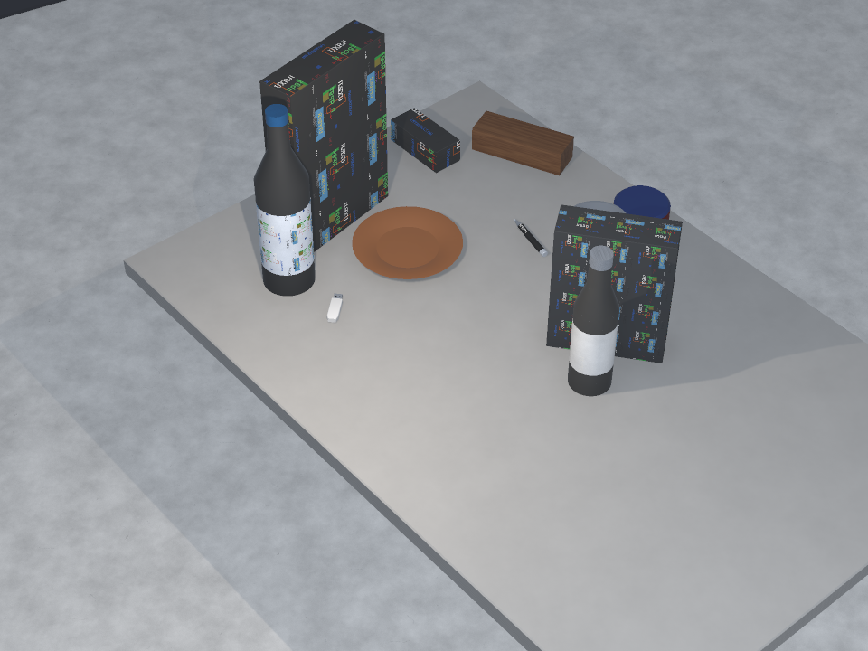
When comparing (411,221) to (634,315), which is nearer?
(634,315)

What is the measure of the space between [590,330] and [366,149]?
19.34 inches

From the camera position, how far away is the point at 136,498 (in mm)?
2914

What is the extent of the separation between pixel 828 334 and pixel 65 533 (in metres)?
1.335

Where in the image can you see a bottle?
(284, 212)

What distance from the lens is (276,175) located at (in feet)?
7.416

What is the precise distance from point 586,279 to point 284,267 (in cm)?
43.6

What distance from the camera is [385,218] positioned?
250.7 centimetres

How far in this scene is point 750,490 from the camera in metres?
2.137

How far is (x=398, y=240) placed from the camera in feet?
8.144

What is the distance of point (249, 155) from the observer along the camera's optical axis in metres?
3.611

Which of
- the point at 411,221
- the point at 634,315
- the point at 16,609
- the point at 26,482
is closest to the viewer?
the point at 634,315

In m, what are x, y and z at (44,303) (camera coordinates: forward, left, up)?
(3.273, 0.763, 0.043)

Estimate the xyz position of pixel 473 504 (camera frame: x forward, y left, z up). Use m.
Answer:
(2.119, -0.050, -0.228)

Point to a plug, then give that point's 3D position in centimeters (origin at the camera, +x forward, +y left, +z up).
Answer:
(334, 307), at (236.8, 14.0, 2.5)

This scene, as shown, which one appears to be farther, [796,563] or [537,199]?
[537,199]

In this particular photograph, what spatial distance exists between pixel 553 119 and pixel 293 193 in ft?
5.021

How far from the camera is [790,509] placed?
2.115m

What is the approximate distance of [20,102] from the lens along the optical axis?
3748 mm
